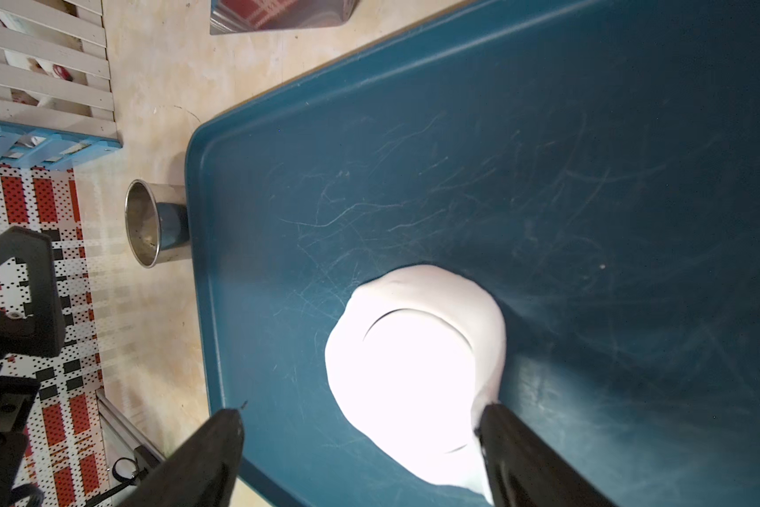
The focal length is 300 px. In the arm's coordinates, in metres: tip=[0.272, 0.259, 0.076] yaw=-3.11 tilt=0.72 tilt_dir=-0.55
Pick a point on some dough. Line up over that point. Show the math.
Dough: at (414, 350)
Where the gripper would land: (427, 368)
Gap right in the picture ~ -0.007 m
Gap up in the picture ~ 0.006 m
Picture right, in the arm's axes = (cos(yaw), sin(yaw)) = (cos(-3.11), sin(-3.11)) = (-1.000, -0.032)
Picture up, in the arm's axes = (-sin(yaw), cos(yaw)) = (0.032, -1.000)
Move = gap right * picture right + gap up * picture up = -0.007 * (-1.000, -0.032) + 0.006 * (0.032, -1.000) = (0.007, -0.006) m
Target = tip + move = (0.272, 0.259) + (0.007, -0.006) = (0.279, 0.253) m
Length of the move = sqrt(0.007**2 + (-0.006)**2) = 0.009 m
Lined up to begin with (within 0.02 m)? 0.009 < 0.02, so yes
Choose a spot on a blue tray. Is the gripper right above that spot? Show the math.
Blue tray: at (544, 148)
Where the gripper would land: (427, 368)
Gap right in the picture ~ 0.041 m
Gap up in the picture ~ 0.088 m
Picture right, in the arm's axes = (cos(yaw), sin(yaw)) = (cos(-3.11), sin(-3.11)) = (-1.000, -0.032)
Picture up, in the arm's axes = (-sin(yaw), cos(yaw)) = (0.032, -1.000)
Move = gap right * picture right + gap up * picture up = 0.041 * (-1.000, -0.032) + 0.088 * (0.032, -1.000) = (-0.038, -0.089) m
Target = tip + move = (0.272, 0.259) + (-0.038, -0.089) = (0.234, 0.170) m
Length of the move = sqrt((-0.038)**2 + (-0.089)**2) = 0.097 m
Lined up (within 0.02 m)? 0.097 >= 0.02, so no
